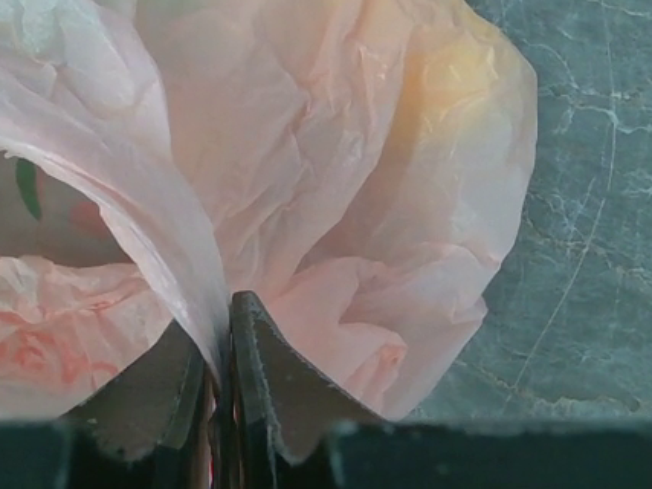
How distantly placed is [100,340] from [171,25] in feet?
0.416

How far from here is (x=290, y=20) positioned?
22.0cm

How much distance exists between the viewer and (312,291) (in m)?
0.230

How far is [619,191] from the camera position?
0.278 m

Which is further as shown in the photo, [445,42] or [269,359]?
[445,42]

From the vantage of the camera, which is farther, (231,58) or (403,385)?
(403,385)

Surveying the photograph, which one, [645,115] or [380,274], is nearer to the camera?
[380,274]

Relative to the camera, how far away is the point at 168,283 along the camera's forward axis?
4.73 inches

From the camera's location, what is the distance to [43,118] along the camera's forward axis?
119 millimetres

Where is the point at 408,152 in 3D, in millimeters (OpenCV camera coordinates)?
(29, -33, 243)

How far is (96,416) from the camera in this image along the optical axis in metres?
0.076

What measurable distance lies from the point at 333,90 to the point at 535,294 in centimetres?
11.8

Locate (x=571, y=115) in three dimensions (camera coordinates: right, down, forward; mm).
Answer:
(97, -52, 278)

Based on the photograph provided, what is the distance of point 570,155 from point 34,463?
0.275 m

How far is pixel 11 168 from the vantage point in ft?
0.862

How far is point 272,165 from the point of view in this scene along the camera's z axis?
22.1 centimetres

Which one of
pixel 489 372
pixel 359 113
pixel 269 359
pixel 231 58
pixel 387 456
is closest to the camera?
pixel 387 456

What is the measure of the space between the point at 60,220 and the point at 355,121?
134 millimetres

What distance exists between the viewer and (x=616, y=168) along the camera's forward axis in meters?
0.278

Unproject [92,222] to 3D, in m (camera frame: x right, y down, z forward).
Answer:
(-0.101, -0.010, 0.274)

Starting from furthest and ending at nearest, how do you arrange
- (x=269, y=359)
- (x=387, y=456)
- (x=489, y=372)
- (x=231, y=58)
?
1. (x=489, y=372)
2. (x=231, y=58)
3. (x=269, y=359)
4. (x=387, y=456)

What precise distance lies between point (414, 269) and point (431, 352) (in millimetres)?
29

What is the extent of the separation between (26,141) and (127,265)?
143 millimetres
